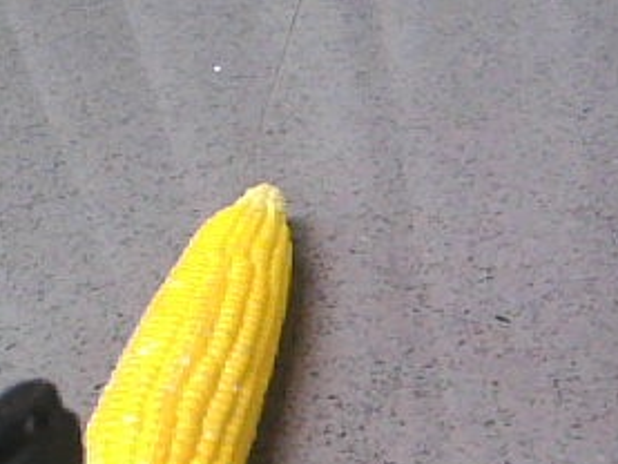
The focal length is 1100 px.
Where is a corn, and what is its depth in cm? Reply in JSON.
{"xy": [170, 431], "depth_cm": 33.3}
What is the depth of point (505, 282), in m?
0.441
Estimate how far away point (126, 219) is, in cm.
50.8
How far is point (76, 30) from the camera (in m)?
0.687
